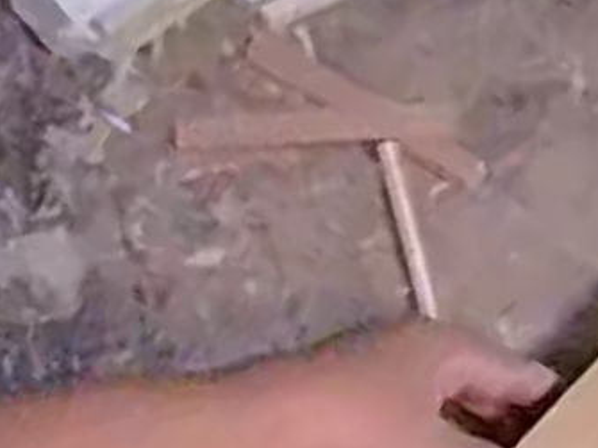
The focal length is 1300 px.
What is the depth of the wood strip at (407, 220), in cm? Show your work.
Edge pixels: (384, 141), (429, 320)
Physical size ≈ 7.8 cm
Apparent size = √((429 − 384)² + (320 − 141)²) = 185 px
Depth = focal length × physical size ÷ apparent size = 1300 × 7.8 ÷ 185 = 54.8 cm
